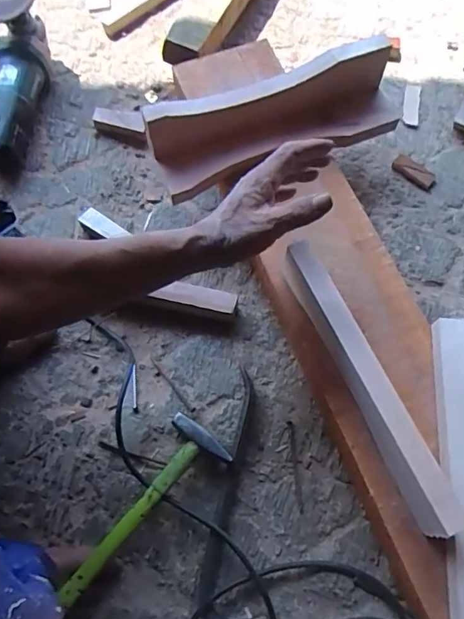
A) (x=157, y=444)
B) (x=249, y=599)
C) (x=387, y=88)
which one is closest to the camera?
(x=249, y=599)

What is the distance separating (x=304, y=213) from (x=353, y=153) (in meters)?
0.36

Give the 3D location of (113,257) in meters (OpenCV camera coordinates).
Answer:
(-0.105, -0.046, 0.429)

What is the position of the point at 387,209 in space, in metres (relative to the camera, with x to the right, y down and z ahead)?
(0.227, -0.145, 0.708)

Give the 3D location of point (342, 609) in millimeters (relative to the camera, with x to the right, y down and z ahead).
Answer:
(122, 330, 508)

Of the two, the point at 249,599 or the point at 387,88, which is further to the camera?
the point at 387,88

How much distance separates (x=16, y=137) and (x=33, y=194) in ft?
0.27

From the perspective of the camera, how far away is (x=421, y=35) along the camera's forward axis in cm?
84.3

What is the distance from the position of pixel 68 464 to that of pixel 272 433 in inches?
9.92

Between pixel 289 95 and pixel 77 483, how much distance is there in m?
0.54

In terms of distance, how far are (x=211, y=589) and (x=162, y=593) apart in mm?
55

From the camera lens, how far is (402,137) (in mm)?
758

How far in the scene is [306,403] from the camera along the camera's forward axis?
594 mm

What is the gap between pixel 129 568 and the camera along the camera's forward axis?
1.741 ft

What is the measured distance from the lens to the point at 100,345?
639 mm

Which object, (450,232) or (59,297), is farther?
(450,232)

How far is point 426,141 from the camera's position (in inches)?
29.56

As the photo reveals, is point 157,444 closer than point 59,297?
No

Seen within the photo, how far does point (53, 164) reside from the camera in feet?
2.47

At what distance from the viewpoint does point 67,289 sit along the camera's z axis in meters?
0.42

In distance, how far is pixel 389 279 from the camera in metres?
0.59

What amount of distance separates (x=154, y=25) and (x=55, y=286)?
0.65 m

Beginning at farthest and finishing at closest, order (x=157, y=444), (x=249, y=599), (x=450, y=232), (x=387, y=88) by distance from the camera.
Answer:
1. (x=387, y=88)
2. (x=450, y=232)
3. (x=157, y=444)
4. (x=249, y=599)
